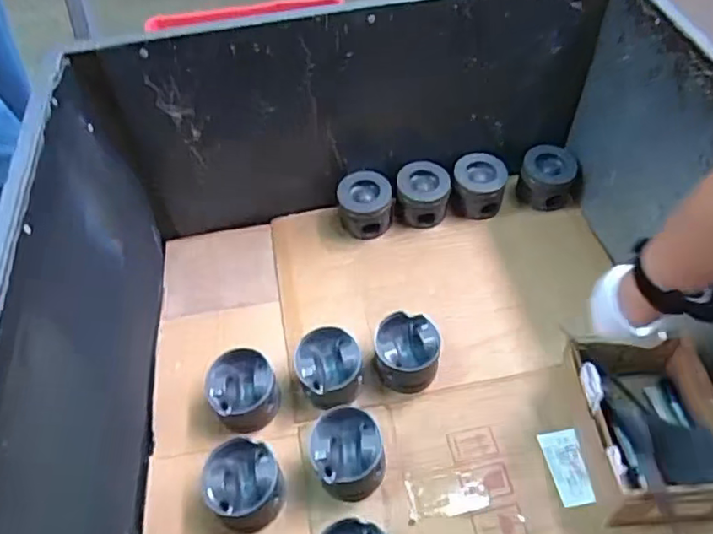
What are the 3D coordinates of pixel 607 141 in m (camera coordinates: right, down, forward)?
(0.381, -0.195, 0.861)

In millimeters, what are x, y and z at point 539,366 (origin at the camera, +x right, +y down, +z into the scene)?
(257, 134, 833)

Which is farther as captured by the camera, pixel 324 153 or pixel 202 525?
pixel 324 153

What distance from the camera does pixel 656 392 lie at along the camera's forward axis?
78.8cm

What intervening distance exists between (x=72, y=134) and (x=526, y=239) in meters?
0.696

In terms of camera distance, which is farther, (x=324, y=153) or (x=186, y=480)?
(x=324, y=153)

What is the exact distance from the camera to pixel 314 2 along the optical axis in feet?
5.236

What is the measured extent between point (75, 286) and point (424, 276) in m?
0.516

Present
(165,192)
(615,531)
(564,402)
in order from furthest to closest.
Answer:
(165,192) > (564,402) > (615,531)

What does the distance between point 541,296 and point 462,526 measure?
34.9 centimetres

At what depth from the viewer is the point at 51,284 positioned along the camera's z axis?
82.2 centimetres

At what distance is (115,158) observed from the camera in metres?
0.799

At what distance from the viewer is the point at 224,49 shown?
736 millimetres

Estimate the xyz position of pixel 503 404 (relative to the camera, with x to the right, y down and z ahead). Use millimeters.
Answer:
(198, 180, 809)

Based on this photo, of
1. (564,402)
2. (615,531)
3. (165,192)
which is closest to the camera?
(615,531)

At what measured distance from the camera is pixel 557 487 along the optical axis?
74.3 cm

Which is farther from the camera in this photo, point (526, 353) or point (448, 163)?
point (448, 163)

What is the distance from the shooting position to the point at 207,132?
2.723 ft

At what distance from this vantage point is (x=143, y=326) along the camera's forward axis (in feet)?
2.993

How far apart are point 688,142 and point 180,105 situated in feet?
2.165

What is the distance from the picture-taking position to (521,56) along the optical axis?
835 millimetres

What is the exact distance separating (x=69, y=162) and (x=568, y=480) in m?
0.755

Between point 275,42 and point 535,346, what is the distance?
55.7 cm
